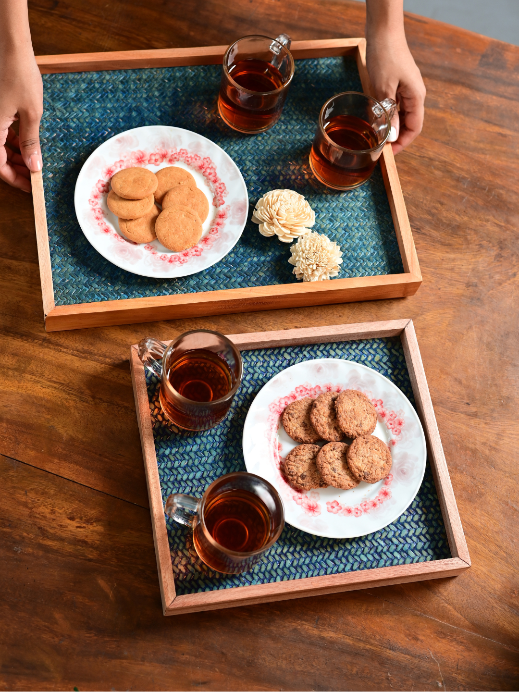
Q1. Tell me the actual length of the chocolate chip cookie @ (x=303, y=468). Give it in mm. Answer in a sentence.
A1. That's around 46 millimeters.

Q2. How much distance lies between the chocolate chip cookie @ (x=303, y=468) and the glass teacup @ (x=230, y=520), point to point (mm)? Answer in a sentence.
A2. They're about 93 millimeters apart.

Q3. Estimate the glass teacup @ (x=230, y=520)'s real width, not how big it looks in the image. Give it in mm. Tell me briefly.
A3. Maybe 110 millimeters.

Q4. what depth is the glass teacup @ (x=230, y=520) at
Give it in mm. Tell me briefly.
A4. 929 millimeters or so.

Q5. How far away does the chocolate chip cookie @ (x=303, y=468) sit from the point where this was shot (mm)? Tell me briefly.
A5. Depth: 956 millimeters.

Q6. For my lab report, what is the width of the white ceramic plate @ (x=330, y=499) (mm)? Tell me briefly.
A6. Close to 192 millimeters.

